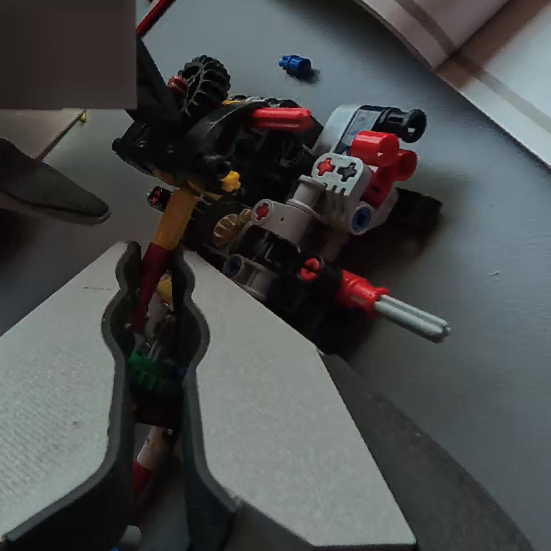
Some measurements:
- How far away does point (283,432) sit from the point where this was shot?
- Around 8 centimetres.
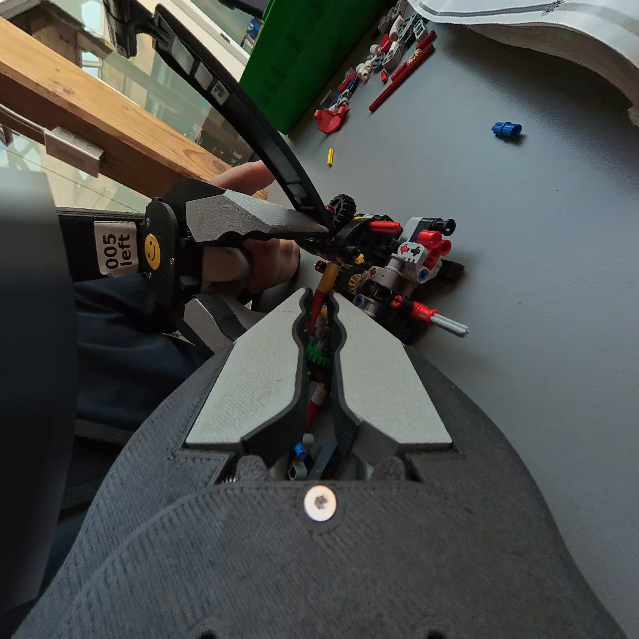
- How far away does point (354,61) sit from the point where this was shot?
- Around 34 centimetres.
